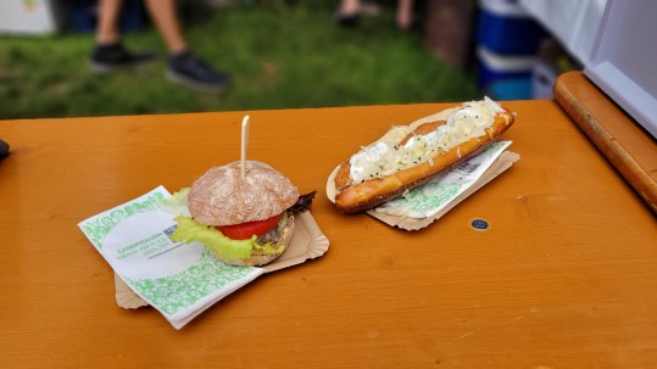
<question>What distance is the cardboard food tray at <293, 256> from the camera at? (Unit: cm) A rough figure will do.</question>
<answer>Approx. 93 centimetres.</answer>
<question>Find out if the crusty bread roll at <415, 154> is farther than 70 centimetres from the camera
True or false?</question>
<answer>True.</answer>
<question>Where along the depth axis is the spot at <557, 152>, counting from the camera? (Unit: cm) A rough figure will do.</question>
<answer>Approx. 108 centimetres.</answer>
<question>Please determine how far apart the burger top bun at <240, 194> and the burger bottom bun at <261, 253> are. (Unit: cm) A rough figure will do.</question>
<answer>Approx. 6 centimetres.</answer>
